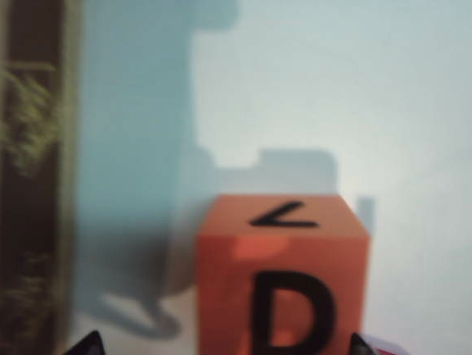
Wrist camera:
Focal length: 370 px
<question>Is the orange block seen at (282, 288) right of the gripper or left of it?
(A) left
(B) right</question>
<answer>B</answer>
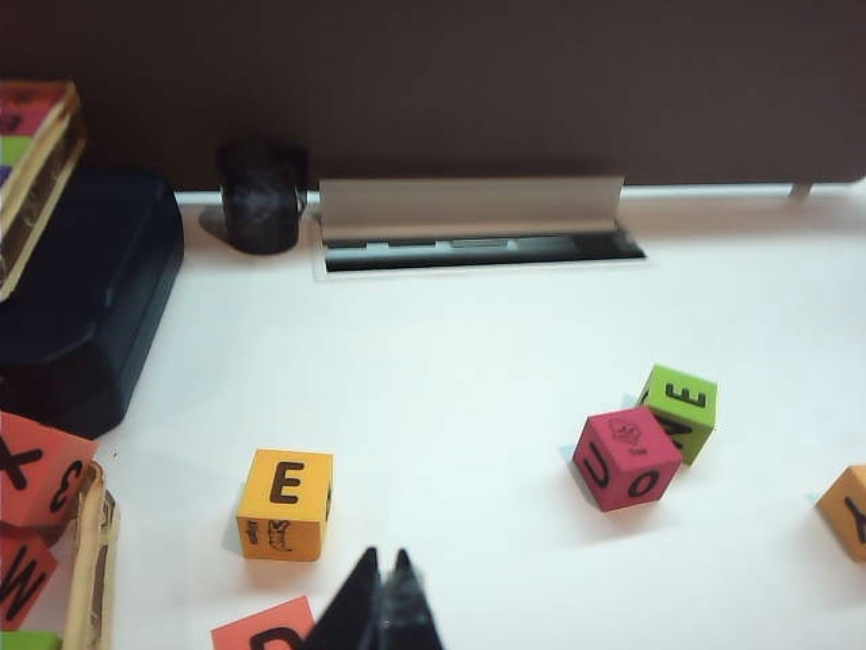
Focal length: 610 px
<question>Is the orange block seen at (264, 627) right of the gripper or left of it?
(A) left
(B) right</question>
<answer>A</answer>
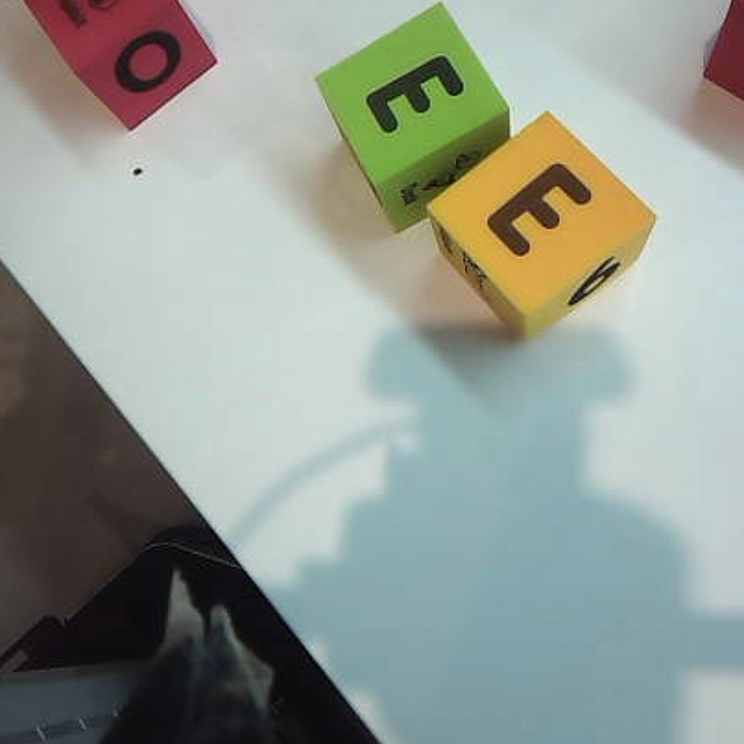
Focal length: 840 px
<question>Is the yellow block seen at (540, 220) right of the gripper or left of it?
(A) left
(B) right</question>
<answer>B</answer>
